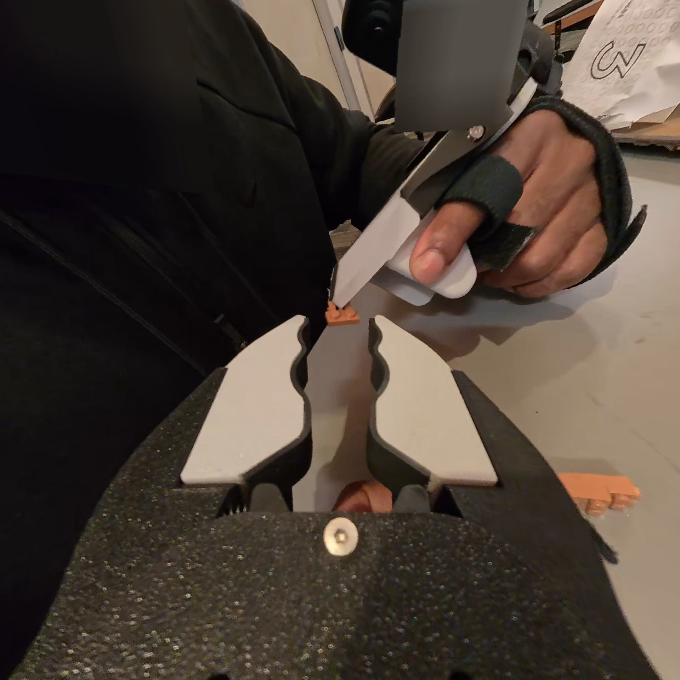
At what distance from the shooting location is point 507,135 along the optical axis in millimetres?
129

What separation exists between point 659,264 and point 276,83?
332 millimetres

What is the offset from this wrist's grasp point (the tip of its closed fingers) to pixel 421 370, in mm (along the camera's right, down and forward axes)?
(27, 20, -50)

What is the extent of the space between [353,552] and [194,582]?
0.03 metres

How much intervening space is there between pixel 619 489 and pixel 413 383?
98mm

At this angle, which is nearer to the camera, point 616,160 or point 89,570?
point 89,570

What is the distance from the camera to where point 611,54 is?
0.28 meters

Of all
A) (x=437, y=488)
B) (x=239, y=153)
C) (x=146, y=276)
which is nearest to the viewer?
(x=437, y=488)

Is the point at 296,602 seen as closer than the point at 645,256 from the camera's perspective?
Yes

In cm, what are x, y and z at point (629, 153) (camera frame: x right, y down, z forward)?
(27.0, -17.4, 26.6)

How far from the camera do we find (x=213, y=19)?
221 millimetres

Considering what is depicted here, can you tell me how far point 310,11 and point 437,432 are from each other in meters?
3.50

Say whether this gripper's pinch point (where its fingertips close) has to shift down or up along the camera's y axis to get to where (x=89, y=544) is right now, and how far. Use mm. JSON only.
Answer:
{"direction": "down", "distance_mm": 46}

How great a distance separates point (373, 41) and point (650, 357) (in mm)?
225

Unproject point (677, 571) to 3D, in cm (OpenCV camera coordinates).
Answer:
(12.0, 8.2, 10.2)

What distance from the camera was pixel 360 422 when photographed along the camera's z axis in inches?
7.80

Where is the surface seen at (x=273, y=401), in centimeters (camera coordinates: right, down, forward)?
(-1.9, 1.8, 8.1)

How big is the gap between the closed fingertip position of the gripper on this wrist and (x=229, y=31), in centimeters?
26.6

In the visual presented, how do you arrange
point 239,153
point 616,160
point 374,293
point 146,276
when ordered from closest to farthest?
point 616,160, point 146,276, point 239,153, point 374,293

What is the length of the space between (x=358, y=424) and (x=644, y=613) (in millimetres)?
140

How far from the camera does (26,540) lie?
136 mm

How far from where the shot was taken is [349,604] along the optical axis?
4.2cm

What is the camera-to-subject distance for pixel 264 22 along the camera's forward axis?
2.00 m

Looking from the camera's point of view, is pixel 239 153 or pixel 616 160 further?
pixel 239 153

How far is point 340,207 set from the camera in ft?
1.18

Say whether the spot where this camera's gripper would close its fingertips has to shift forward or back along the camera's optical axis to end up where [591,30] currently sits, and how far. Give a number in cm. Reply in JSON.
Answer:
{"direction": "forward", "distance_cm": 15.4}

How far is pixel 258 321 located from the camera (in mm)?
240
